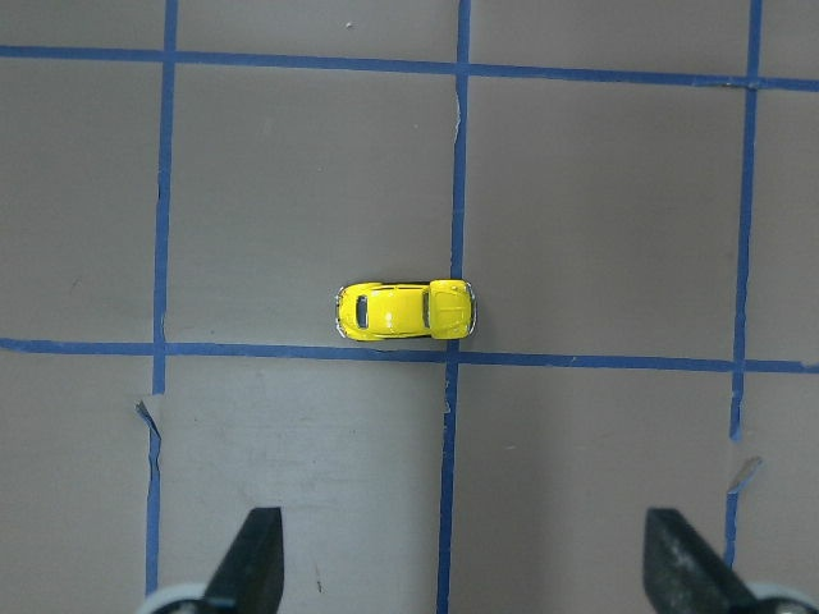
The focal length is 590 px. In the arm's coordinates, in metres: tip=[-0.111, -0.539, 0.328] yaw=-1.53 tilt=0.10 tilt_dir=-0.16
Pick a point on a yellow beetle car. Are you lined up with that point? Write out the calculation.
Yellow beetle car: at (405, 311)
Going straight down, the gripper lands at: (420, 375)
Error right in the picture ≈ -0.012 m
Error up in the picture ≈ 0.055 m
Picture right, in the arm's axes = (cos(yaw), sin(yaw)) = (cos(-1.53), sin(-1.53)) = (0.041, -0.999)
Picture up, in the arm's axes = (-sin(yaw), cos(yaw)) = (0.999, 0.041)
Move = error right * picture right + error up * picture up = -0.012 * (0.041, -0.999) + 0.055 * (0.999, 0.041) = (0.054, 0.014) m
Goal = tip + move = (-0.111, -0.539) + (0.054, 0.014) = (-0.057, -0.525) m
Length of the move = sqrt(0.054^2 + 0.014^2) = 0.056 m
Lined up (within 0.02 m)? 0.056 >= 0.02, so no
